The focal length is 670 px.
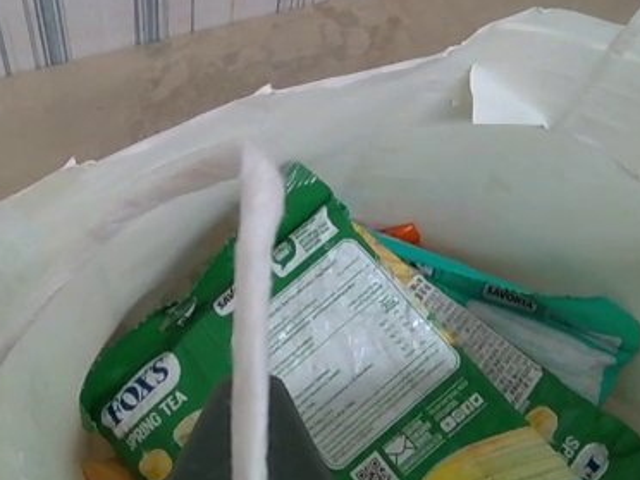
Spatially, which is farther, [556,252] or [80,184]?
[556,252]

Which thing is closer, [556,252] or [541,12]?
[541,12]

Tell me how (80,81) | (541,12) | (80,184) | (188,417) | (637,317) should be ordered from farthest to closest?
(80,81) > (637,317) > (188,417) > (541,12) > (80,184)

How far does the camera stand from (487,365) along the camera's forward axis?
0.26 metres

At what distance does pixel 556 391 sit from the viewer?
0.26m

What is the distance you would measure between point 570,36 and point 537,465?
0.447ft

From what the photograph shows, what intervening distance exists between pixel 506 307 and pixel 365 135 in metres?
0.09

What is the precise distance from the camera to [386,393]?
0.24 meters

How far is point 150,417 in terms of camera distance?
0.802 ft

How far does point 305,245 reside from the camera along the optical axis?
240mm

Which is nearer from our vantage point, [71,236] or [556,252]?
[71,236]

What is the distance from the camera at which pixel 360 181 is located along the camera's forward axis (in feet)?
0.87

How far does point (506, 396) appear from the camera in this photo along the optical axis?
9.97 inches

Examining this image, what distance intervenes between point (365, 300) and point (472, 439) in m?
0.06

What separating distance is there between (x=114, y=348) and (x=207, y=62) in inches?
14.43

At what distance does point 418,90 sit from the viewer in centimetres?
23.2

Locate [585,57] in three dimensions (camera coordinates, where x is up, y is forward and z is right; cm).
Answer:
(5.9, 22.2, 8.5)

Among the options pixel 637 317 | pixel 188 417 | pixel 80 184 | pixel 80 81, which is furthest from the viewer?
pixel 80 81

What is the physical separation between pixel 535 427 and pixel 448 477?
0.145 feet

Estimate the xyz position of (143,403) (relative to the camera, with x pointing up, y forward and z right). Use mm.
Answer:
(-59, 245, -65)

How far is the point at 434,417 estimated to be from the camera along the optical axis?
234mm

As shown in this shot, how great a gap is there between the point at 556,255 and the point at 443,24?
1.384 ft

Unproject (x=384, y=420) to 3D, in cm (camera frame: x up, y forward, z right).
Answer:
(-6.0, 23.5, 2.1)
